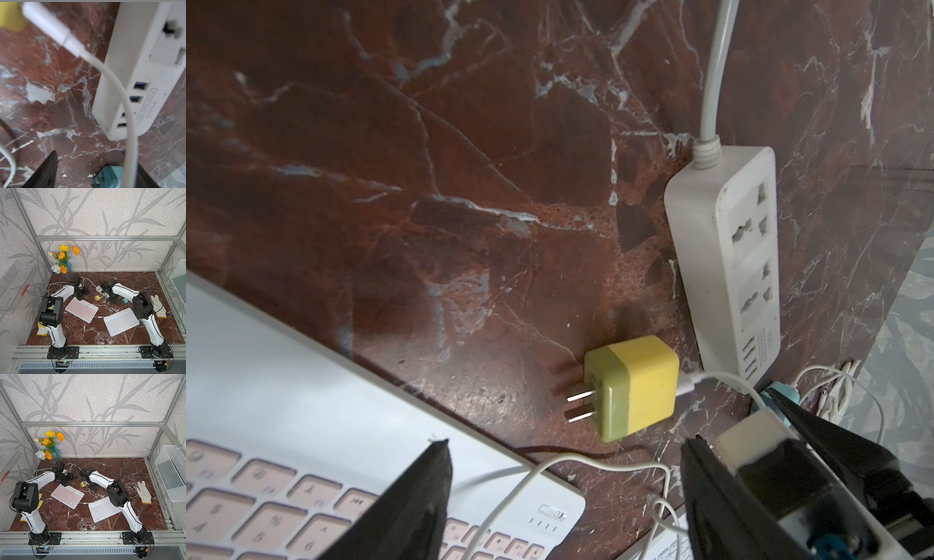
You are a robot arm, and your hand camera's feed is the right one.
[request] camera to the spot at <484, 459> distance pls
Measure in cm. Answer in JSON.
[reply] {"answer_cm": 15.0}
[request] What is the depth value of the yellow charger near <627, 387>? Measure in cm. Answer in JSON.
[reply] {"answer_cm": 15.4}
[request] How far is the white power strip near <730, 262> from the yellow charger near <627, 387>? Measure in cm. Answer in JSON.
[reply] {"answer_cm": 8.0}
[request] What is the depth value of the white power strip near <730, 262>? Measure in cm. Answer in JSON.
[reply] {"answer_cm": 16.2}
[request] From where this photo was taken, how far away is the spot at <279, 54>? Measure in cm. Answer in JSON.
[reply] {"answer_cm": 8.1}
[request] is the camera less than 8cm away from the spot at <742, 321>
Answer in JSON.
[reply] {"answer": false}
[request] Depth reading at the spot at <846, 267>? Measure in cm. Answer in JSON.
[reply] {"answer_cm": 35.1}
